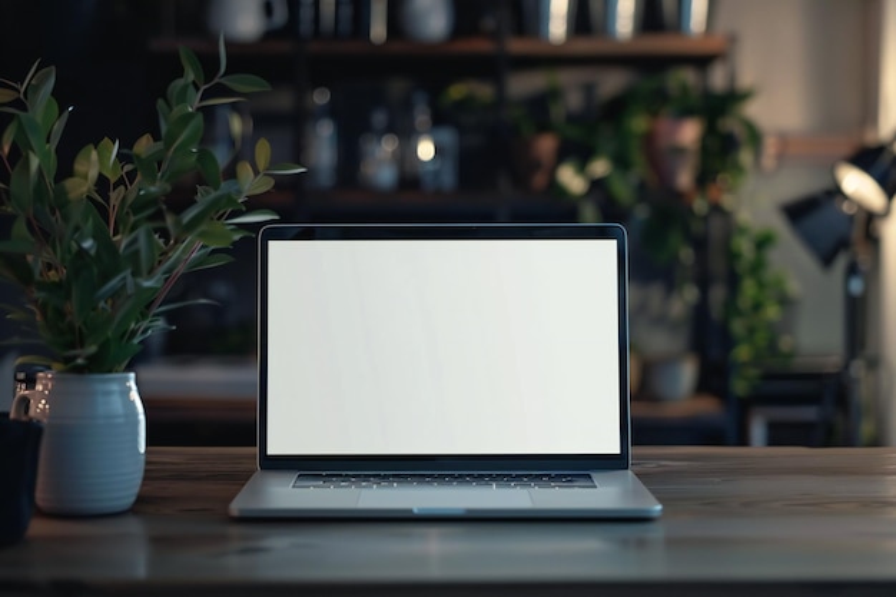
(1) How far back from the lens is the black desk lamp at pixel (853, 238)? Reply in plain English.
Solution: Roughly 10.7 feet from the viewpoint.
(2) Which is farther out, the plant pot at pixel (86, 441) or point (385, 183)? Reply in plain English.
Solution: Probably point (385, 183).
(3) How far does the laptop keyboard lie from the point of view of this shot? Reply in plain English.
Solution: 5.7 feet.
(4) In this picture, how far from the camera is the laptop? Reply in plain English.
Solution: It's about 5.9 feet away.
